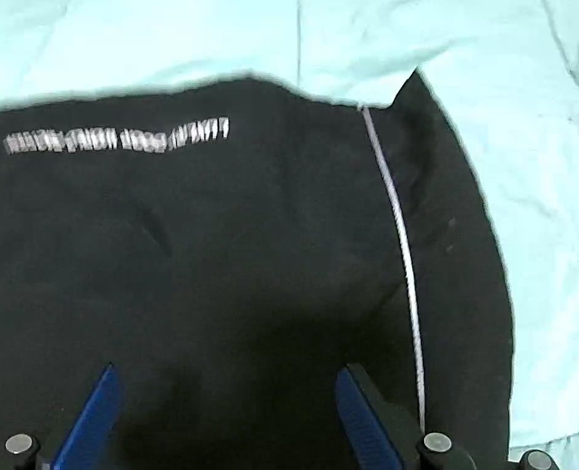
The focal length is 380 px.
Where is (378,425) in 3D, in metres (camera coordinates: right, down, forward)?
(0.023, 0.045, 0.083)

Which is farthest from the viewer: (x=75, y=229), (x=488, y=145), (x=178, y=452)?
(x=488, y=145)

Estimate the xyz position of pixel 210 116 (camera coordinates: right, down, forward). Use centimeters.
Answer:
(-4.9, -7.7, 23.4)

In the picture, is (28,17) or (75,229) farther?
(28,17)

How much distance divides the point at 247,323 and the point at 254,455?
6.6 centimetres

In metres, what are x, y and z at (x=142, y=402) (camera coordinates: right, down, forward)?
(-0.072, 0.083, 0.167)

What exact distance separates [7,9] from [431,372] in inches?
31.40

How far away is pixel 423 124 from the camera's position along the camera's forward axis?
0.239 meters

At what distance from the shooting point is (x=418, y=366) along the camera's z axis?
0.169 meters

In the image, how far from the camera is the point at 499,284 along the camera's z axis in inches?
7.19

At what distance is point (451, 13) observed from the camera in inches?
15.50

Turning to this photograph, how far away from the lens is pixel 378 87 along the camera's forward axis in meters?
0.351

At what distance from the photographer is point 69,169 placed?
21.6 centimetres

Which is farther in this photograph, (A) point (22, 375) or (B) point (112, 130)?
(B) point (112, 130)

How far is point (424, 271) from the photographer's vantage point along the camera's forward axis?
7.44 inches

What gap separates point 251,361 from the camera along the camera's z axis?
176 millimetres

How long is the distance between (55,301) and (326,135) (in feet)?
0.650

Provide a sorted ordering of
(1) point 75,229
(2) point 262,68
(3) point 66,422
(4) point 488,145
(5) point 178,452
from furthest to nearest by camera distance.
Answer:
1. (2) point 262,68
2. (4) point 488,145
3. (1) point 75,229
4. (5) point 178,452
5. (3) point 66,422

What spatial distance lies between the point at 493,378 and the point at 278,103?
8.31 inches

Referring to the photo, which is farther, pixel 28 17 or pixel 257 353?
pixel 28 17

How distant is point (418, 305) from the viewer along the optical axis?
18.2cm

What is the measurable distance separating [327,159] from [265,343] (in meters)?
0.121

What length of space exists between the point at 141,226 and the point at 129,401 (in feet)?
0.315
